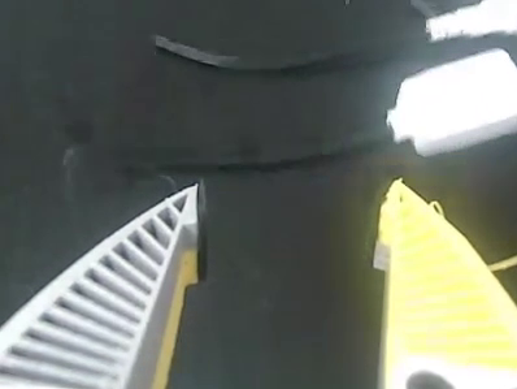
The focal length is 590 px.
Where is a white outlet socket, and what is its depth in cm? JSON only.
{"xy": [463, 99], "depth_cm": 23.5}
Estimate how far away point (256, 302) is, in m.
0.212
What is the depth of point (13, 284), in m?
0.211
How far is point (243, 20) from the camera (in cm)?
27.9
